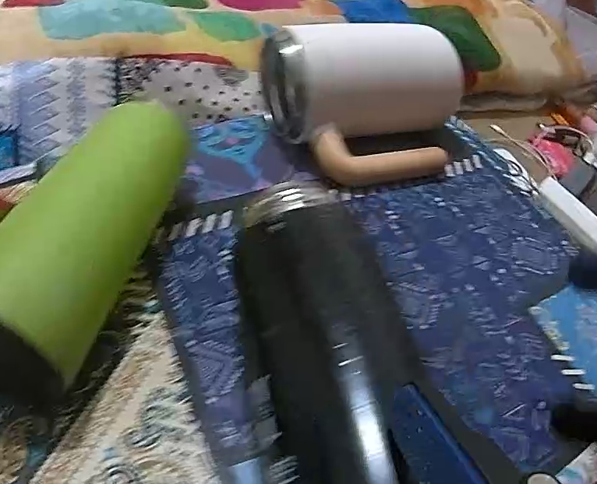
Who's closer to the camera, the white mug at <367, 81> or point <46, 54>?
The white mug at <367, 81>
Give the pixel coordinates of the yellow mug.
Not found
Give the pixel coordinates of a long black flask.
<328, 369>
